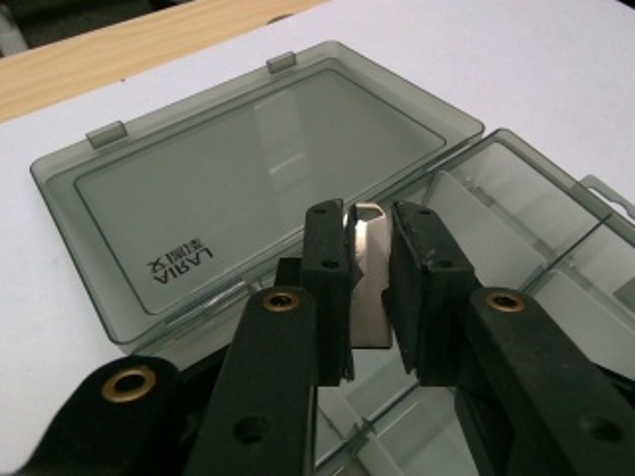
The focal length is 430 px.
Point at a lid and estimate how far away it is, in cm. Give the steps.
Location: (179, 195)
Opposite edges: (73, 260), (427, 93)
Span in the image = √((427 − 73)² + (260 − 93)²) = 391 px
Physical span ≈ 20.2 cm
Depth = focal length × physical span / span in the image = 430 × 20.2 / 391 = 22.2 cm
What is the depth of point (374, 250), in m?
0.097
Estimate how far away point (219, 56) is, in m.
0.291
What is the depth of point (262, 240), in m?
0.209
